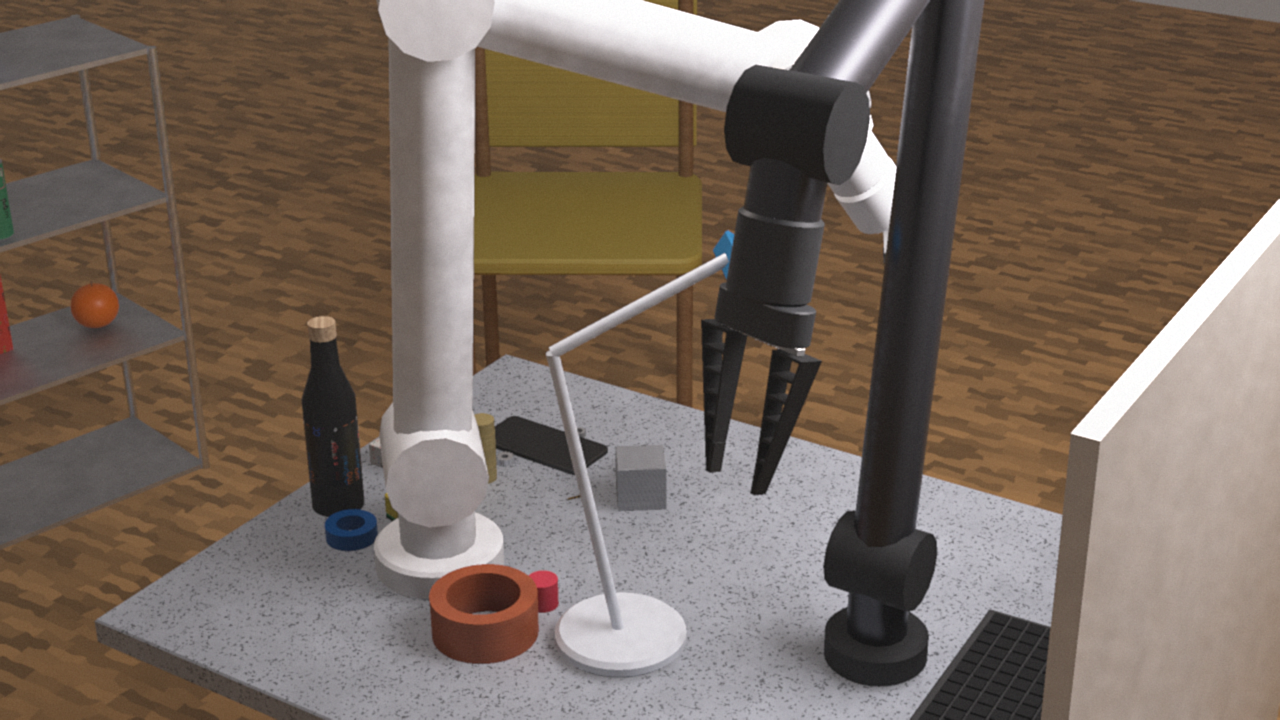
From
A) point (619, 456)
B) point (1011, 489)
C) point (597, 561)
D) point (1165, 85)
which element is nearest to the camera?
point (597, 561)

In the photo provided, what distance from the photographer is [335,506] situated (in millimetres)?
2160

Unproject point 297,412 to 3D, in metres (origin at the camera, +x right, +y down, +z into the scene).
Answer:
(-0.668, 0.102, 3.730)

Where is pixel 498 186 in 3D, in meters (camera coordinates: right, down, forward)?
(-0.262, -0.321, 3.540)

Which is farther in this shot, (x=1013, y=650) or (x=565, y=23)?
(x=1013, y=650)

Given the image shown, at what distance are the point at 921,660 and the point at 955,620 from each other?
10.9cm

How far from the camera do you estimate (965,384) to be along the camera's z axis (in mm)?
3808

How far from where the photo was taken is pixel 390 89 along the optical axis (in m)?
1.824

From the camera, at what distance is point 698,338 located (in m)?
4.006

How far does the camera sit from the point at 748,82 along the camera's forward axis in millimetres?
1450

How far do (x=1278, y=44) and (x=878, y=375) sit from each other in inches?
174.78

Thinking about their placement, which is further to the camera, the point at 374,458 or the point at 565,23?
the point at 374,458

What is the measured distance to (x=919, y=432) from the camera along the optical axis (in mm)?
1792

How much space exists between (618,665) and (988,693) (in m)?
0.359

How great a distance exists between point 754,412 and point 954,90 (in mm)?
2061

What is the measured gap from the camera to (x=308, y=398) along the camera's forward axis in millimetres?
2109

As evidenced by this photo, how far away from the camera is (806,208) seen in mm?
1454
